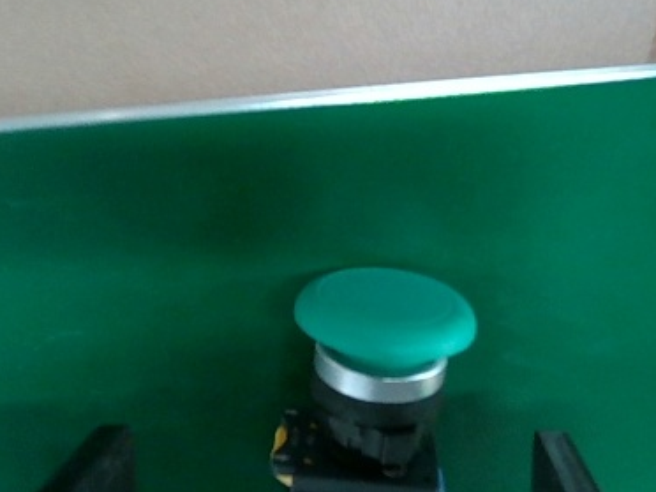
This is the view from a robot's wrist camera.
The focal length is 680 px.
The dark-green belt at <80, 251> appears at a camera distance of 6.3 inches.
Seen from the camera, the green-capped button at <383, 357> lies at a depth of 5.8 inches.
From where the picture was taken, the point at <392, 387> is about 5.9 inches away.
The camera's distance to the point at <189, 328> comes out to 6.5 inches.
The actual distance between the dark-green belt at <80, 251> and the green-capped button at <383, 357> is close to 2.9 inches.
